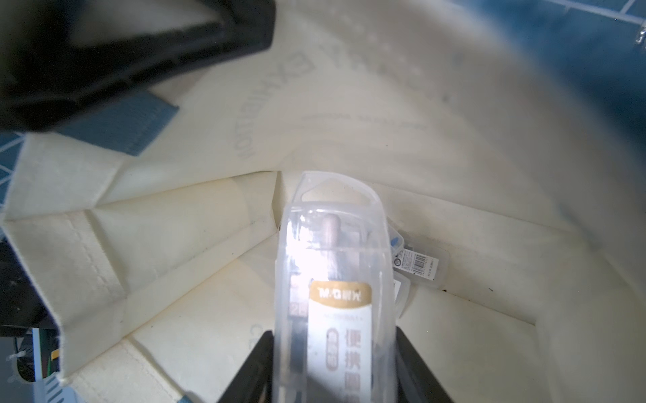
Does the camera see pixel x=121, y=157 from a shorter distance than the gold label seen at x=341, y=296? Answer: No
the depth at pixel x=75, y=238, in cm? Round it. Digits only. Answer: 13
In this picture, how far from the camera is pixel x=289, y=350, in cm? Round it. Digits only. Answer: 7
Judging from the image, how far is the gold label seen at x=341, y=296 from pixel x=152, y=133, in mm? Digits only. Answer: 102
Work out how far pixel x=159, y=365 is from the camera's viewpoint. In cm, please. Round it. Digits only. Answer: 17
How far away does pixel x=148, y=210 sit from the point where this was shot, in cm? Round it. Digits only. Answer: 17
